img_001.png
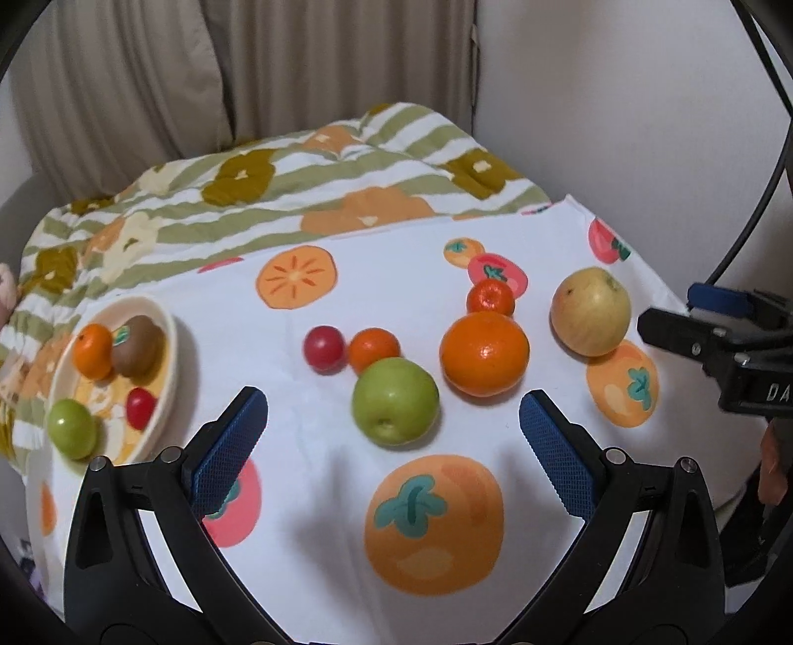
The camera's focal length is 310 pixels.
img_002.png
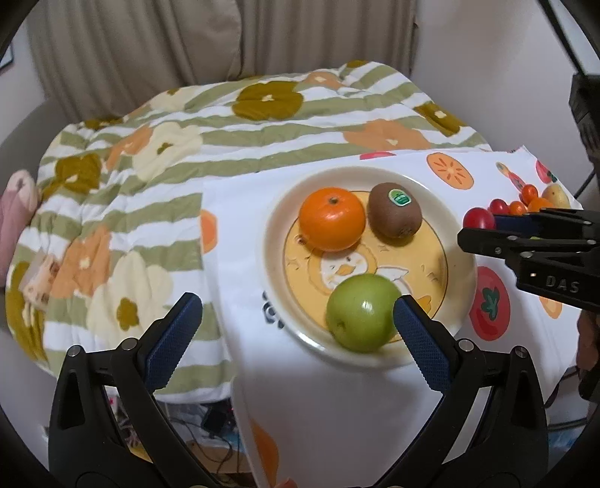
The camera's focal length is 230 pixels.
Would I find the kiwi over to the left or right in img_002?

right

